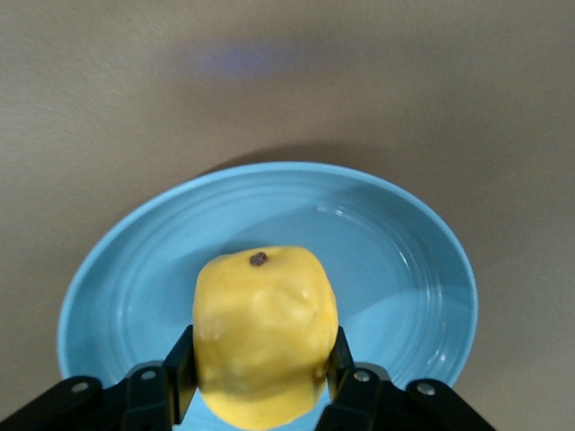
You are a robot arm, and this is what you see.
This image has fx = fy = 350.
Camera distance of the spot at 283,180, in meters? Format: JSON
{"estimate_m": 0.15}
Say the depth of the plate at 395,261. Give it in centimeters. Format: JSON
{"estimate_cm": 18}
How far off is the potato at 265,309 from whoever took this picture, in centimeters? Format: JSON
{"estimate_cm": 13}
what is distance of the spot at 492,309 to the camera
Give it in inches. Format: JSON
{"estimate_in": 8}
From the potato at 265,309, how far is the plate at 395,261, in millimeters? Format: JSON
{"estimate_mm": 83}
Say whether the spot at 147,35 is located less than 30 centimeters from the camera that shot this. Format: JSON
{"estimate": true}
